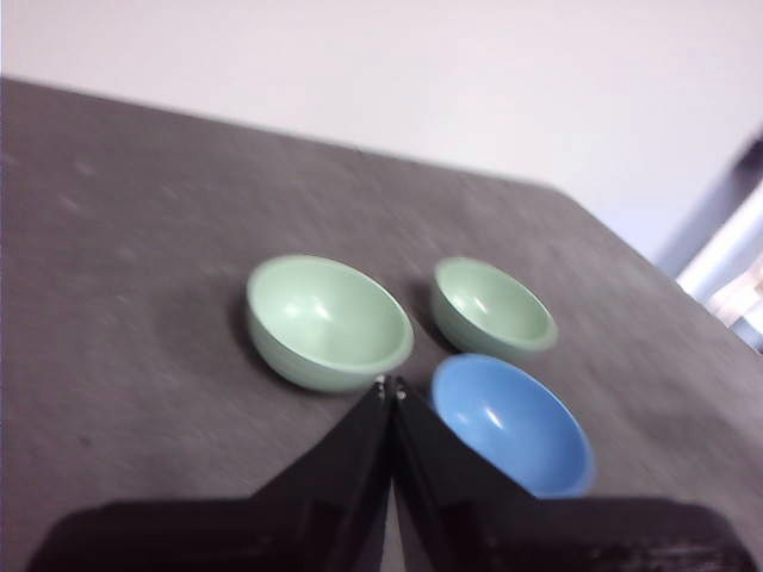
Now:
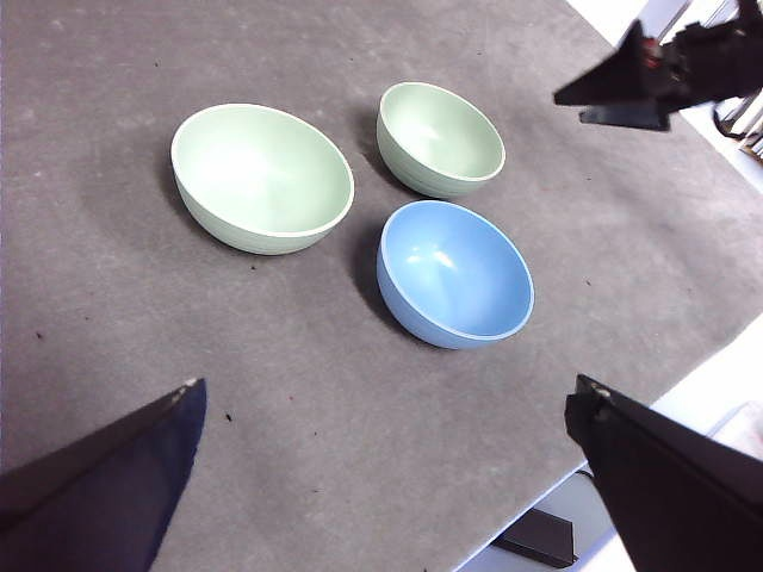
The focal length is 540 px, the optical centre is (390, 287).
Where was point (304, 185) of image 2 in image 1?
[361, 334]
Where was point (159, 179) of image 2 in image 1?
[228, 315]
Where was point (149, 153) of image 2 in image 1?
[223, 294]
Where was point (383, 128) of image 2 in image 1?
[439, 294]
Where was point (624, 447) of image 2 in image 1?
on the gripper
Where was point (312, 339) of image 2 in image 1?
hidden
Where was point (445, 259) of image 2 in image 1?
[496, 421]
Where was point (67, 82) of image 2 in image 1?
[164, 233]
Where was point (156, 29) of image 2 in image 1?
[247, 204]
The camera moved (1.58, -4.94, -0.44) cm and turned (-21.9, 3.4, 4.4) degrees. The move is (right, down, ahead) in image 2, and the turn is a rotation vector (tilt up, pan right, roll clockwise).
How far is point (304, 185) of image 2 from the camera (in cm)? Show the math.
In image 1: (361, 334)
Lens distortion: small
With the camera's turn undone = (361, 334) rotated by (21.9, -3.4, -4.4) degrees = (322, 126)
Shift in y = 126 - 185 = -59 px
Pixels from centre = 126 - 287 = -161 px
Depth = (focal length · move down - pixels from centre · move ahead) / shift = (540 · (-4.94) - (-161) · (-0.44)) / (-59) = (-2667.6 - 70.84) / (-59) = -2738.44 / (-59) = 46.4 cm
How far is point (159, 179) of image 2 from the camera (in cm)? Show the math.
In image 1: (228, 315)
Lens distortion: small
With the camera's turn undone = (228, 315) rotated by (21.9, -3.4, -4.4) degrees = (177, 115)
Shift in y = 115 - 179 = -64 px
Pixels from centre = 115 - 287 = -172 px
Depth = (focal length · move down - pixels from centre · move ahead) / shift = (540 · (-4.94) - (-172) · (-0.44)) / (-64) = (-2667.6 - 75.68) / (-64) = -2743.28 / (-64) = 42.9 cm
